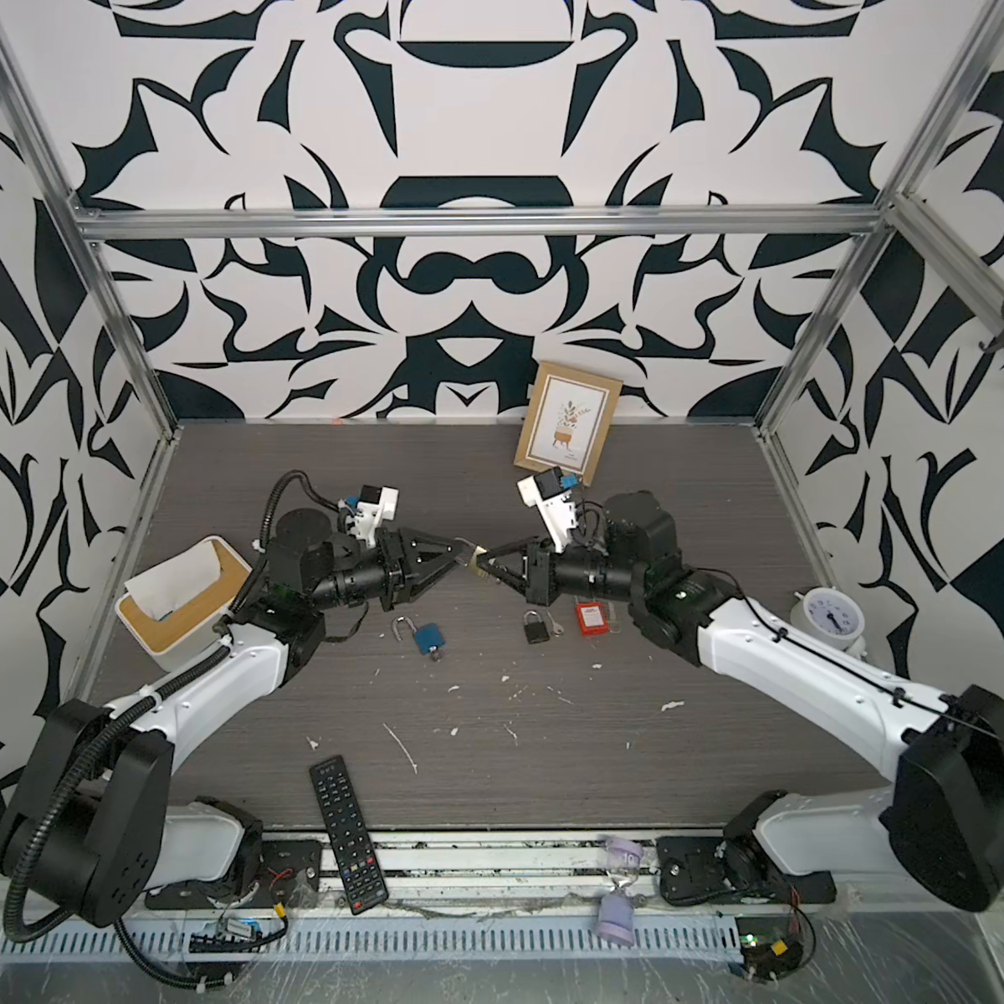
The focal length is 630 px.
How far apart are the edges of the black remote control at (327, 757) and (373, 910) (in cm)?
17.8
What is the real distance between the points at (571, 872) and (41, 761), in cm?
61.2
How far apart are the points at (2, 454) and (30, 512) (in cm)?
10.2
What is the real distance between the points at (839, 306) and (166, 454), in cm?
123.5
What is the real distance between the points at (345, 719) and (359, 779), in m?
0.086
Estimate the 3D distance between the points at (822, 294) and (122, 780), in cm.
120.5
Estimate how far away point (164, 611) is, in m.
0.917
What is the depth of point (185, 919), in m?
0.726
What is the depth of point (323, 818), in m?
0.786
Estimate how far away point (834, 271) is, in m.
1.042
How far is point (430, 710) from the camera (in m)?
0.892
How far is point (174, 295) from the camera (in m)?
1.064
